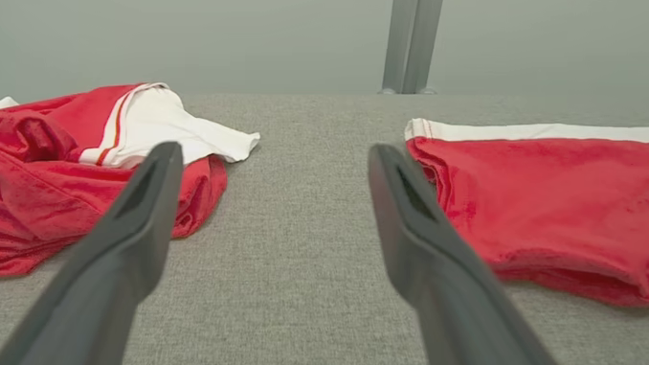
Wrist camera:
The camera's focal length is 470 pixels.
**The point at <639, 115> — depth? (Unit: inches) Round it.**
approx. 19 in

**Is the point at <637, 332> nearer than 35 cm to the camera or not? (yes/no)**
yes

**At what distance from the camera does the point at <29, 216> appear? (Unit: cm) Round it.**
approx. 24 cm

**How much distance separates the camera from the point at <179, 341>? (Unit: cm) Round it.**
approx. 23 cm

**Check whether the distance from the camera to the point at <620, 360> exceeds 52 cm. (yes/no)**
no

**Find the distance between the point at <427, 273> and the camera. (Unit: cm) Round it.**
approx. 8 cm

